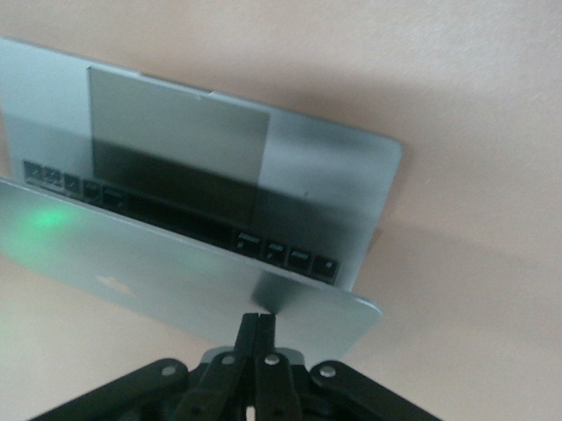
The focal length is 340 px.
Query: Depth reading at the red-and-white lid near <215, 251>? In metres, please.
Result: not found
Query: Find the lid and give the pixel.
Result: <176, 273>
